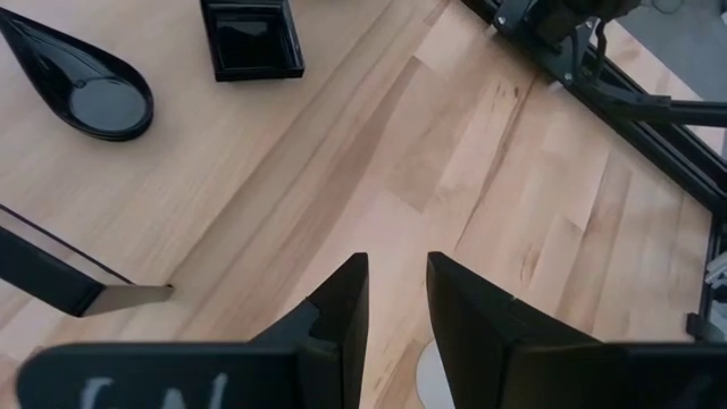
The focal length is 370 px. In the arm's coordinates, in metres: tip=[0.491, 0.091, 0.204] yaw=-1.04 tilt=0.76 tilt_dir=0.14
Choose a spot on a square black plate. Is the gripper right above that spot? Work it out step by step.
Square black plate: pixel (248, 24)
Where the gripper would land: (291, 315)
Error right in the image ≈ -0.058 m
Error up in the image ≈ 0.199 m
Image right, in the arm's axes = (cos(yaw), sin(yaw)) = (cos(-1.04), sin(-1.04)) = (0.506, -0.862)
Image up, in the arm's axes = (-sin(yaw), cos(yaw)) = (0.862, 0.506)
Move = error right × image right + error up × image up = -0.058 × (0.506, -0.862) + 0.199 × (0.862, 0.506) = (0.142, 0.151) m
Goal = tip + move = (0.491, 0.091) + (0.142, 0.151) = (0.633, 0.242) m
Distance to move = √(0.142² + 0.151²) = 0.207 m
Lined up (within 0.02 m)? 0.207 ≥ 0.02, so no
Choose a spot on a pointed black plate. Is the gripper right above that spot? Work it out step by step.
Pointed black plate: pixel (92, 86)
Where the gripper would land: (291, 315)
Error right in the image ≈ -0.142 m
Error up in the image ≈ 0.126 m
Image right, in the arm's axes = (cos(yaw), sin(yaw)) = (cos(-1.04), sin(-1.04)) = (0.506, -0.862)
Image up, in the arm's axes = (-sin(yaw), cos(yaw)) = (0.862, 0.506)
Move = error right × image right + error up × image up = -0.142 × (0.506, -0.862) + 0.126 × (0.862, 0.506) = (0.037, 0.186) m
Goal = tip + move = (0.491, 0.091) + (0.037, 0.186) = (0.528, 0.277) m
Distance to move = √(0.037² + 0.186²) = 0.190 m
Lined up (within 0.02 m)? 0.190 ≥ 0.02, so no
